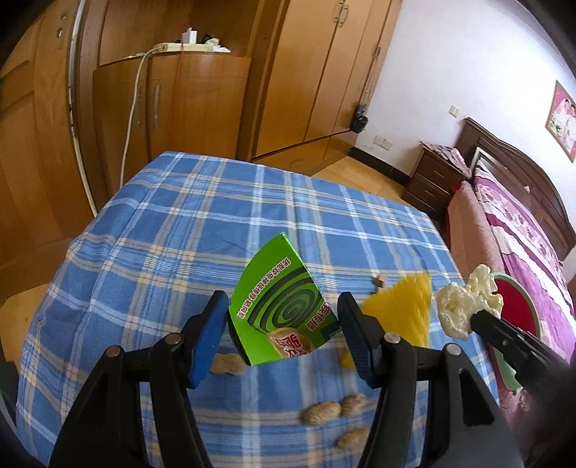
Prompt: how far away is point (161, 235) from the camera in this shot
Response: ~22.1 cm

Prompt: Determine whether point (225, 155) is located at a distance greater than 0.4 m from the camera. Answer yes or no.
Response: yes

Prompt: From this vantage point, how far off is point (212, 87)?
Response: ~56.7 cm

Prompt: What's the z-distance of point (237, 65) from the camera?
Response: ~56.6 cm

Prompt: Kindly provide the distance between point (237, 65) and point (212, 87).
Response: ~11.8 cm

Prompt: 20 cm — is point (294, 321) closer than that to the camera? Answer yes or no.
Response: yes

